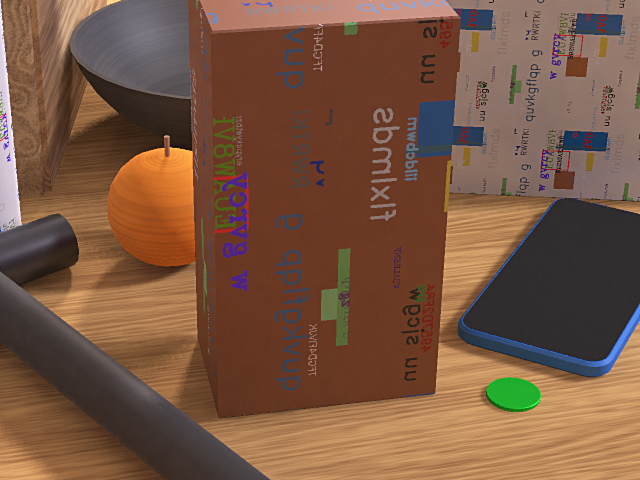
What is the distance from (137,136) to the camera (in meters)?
0.842

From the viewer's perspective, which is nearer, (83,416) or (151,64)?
(83,416)

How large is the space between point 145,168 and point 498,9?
0.645 feet

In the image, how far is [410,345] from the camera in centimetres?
60.6

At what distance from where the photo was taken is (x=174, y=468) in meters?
0.546

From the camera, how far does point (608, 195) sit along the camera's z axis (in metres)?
0.780

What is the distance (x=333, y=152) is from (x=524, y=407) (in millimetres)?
143

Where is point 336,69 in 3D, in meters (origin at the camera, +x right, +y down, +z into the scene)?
(0.006, -0.063, 0.538)

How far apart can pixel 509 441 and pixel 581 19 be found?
0.245 metres

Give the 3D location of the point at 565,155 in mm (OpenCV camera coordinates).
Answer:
(130, -45, 770)

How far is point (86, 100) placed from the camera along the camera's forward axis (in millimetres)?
886

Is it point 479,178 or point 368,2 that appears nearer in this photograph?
point 368,2

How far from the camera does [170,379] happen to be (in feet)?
2.061

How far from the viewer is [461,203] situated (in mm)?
776

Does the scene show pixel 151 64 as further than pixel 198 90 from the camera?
Yes

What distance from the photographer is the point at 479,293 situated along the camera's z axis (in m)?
0.695

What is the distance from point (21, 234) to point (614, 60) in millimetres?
310
